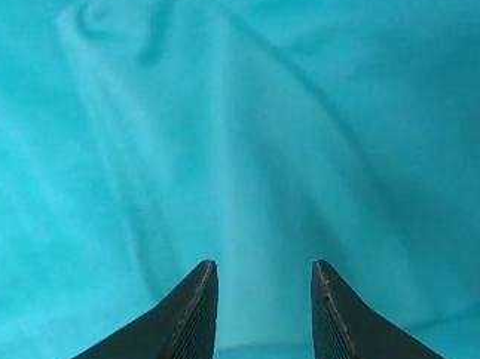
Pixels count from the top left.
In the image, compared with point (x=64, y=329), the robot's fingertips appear higher.
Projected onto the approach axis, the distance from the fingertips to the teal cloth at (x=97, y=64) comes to 114 mm.
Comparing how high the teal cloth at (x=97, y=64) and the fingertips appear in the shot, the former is higher.
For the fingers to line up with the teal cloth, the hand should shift 69 mm left.
